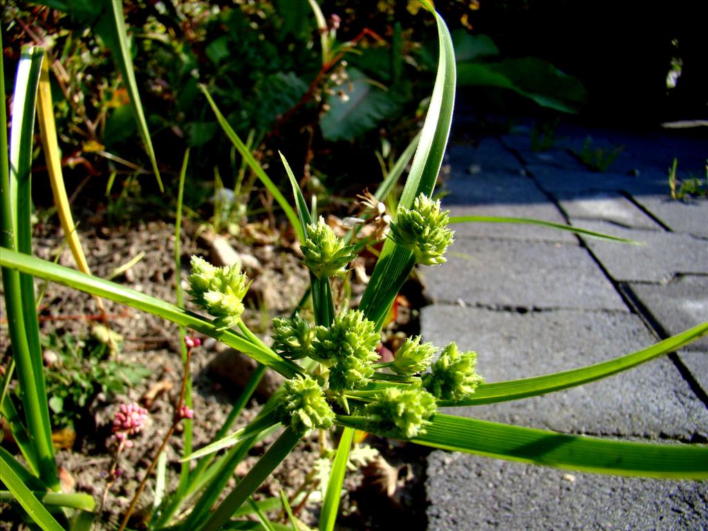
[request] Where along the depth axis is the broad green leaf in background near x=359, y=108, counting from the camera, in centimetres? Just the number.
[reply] 87.4
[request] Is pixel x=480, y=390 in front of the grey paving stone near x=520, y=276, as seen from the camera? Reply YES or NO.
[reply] YES
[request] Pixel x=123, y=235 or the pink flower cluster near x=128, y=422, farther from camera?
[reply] pixel x=123, y=235
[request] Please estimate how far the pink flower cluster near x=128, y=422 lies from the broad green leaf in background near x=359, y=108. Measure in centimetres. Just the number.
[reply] 57.1
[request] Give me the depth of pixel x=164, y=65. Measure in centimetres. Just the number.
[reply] 83.2
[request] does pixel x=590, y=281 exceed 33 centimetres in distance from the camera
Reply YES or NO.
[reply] YES
